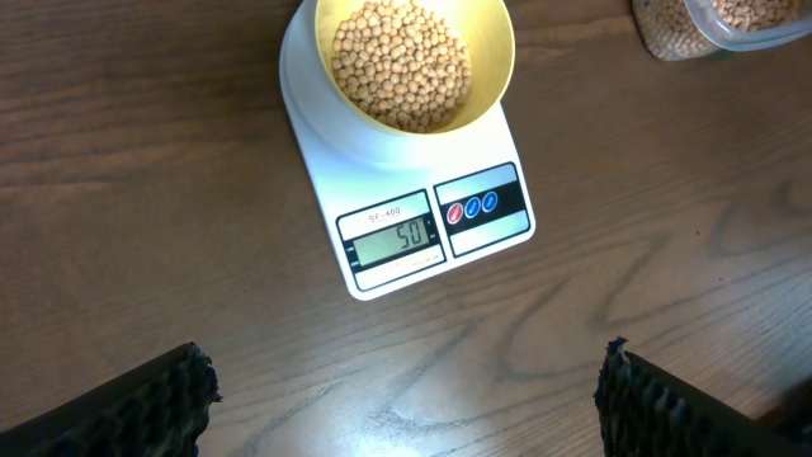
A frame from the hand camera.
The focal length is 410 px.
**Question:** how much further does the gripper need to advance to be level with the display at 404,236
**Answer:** Ignoring sideways offset, the display at 404,236 is ahead of the fingertips along the gripper's pointing direction by 19.0 cm.

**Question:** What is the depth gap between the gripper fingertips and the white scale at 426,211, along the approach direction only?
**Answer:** Along the tool axis, the white scale at 426,211 sits beyond the tool tip by 19.9 cm.

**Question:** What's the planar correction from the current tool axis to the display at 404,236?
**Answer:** To center the display at 404,236 on the tool axis, the gripper moves 0.4 cm left and 6.2 cm down.

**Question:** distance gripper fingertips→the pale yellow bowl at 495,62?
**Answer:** The pale yellow bowl at 495,62 lies roughly 22.4 cm from the fingertips.

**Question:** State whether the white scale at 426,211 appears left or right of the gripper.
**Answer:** For alignment with the white scale at 426,211, the direction of travel is right.

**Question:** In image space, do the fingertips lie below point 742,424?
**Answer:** No.

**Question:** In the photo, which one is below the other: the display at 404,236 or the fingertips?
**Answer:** In the photo, the fingertips are below the display at 404,236.

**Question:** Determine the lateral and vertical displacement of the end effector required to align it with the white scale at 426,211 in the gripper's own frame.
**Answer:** The alignment correction needed for the white scale at 426,211 in the gripper's frame is 1.3 cm right and 4.6 cm down.

